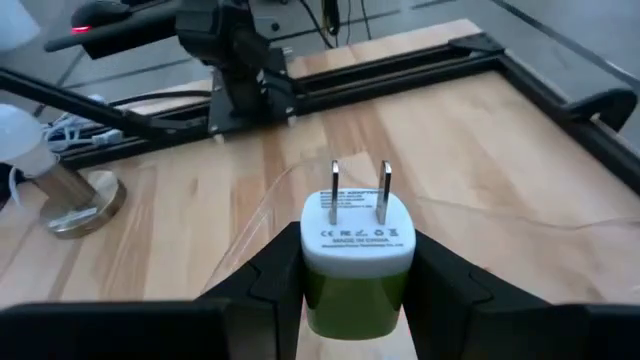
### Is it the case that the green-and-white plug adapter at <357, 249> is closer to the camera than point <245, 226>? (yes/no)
yes

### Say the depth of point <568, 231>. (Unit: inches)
11.7

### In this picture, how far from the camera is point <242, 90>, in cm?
44.2

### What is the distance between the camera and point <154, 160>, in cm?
46.5

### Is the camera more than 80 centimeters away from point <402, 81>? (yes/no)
no

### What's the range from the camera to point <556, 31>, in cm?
212.2

